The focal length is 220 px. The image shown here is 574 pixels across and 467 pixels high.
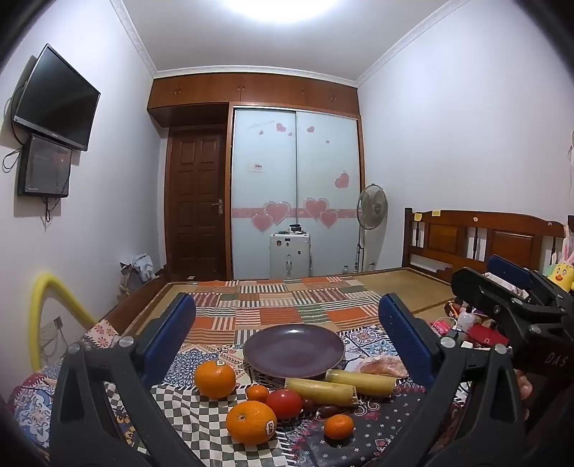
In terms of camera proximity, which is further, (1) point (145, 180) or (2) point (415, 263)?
(1) point (145, 180)

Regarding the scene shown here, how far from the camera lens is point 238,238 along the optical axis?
2296 millimetres

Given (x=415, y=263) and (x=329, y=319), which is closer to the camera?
(x=329, y=319)

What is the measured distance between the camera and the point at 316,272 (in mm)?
2447

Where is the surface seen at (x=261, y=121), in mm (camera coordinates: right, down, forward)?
(-294, -1224, 2239)

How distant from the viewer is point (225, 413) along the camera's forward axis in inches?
9.09

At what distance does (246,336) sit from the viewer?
78.2cm

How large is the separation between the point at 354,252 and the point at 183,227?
2.209m

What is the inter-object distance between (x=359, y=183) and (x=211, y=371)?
2.546 metres

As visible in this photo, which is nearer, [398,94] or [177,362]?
[177,362]

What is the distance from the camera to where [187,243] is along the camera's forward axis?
107.67 inches

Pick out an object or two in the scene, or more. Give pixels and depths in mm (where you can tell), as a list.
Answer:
- wrapped pinkish fruit segment (382, 366): 314 mm
- wooden headboard (509, 246)
- red tomato (284, 402): 220 mm
- yellow tube (35, 317)
- empty purple plate (294, 350): 403 mm
- patchwork cover (280, 309): 1050 mm

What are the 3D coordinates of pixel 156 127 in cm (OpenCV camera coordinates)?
(-173.6, -138.5, 231.5)

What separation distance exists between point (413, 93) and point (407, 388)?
2.125 metres

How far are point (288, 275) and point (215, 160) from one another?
1805mm

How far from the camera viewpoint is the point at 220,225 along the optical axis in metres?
2.791

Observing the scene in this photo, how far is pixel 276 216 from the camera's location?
2351 millimetres

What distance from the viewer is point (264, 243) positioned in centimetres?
234.5
